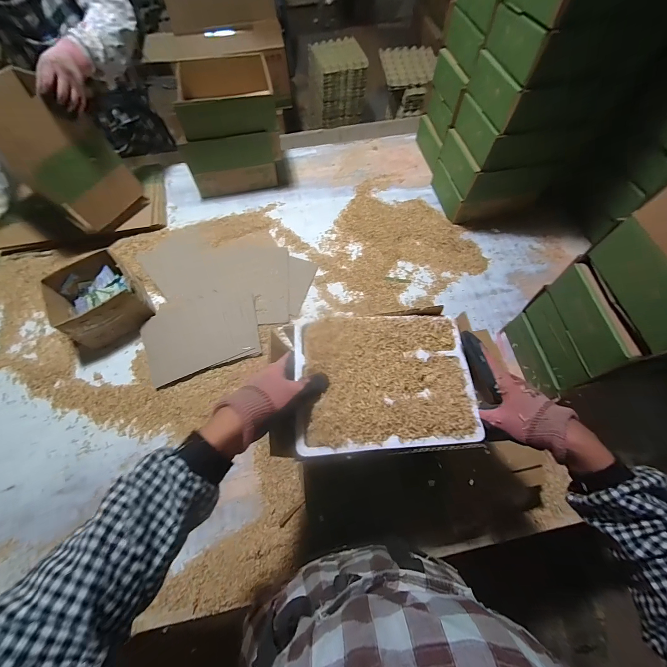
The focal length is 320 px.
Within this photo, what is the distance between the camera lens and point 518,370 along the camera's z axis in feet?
2.474

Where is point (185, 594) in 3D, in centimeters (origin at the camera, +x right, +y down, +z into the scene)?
(-26.1, 46.0, 55.6)

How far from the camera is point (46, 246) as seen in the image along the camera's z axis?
0.937 metres

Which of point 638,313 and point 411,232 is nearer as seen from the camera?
point 638,313

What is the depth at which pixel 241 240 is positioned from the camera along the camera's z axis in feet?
3.017

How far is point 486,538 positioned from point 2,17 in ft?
5.305

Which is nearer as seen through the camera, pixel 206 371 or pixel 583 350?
pixel 583 350

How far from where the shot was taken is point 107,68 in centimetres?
77.2

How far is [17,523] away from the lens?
0.627 metres

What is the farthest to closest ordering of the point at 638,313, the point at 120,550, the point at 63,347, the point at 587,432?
the point at 63,347, the point at 638,313, the point at 587,432, the point at 120,550

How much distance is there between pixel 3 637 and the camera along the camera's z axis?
202mm

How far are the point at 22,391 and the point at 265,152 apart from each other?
870 millimetres

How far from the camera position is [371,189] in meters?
1.025

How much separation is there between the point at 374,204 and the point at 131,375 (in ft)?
2.659

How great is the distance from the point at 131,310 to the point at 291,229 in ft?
1.578

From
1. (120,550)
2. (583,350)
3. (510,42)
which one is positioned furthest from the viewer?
(510,42)

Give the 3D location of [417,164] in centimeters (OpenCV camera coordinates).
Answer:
(28.0, -56.2, 104.7)

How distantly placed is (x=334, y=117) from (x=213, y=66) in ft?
4.744

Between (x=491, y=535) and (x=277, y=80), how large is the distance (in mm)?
2369

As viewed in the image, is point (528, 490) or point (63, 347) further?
point (63, 347)

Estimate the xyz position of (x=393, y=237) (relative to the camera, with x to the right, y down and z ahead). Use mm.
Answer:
(175, -279, 915)

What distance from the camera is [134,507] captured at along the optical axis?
9.98 inches

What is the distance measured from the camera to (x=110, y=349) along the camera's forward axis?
2.528 feet
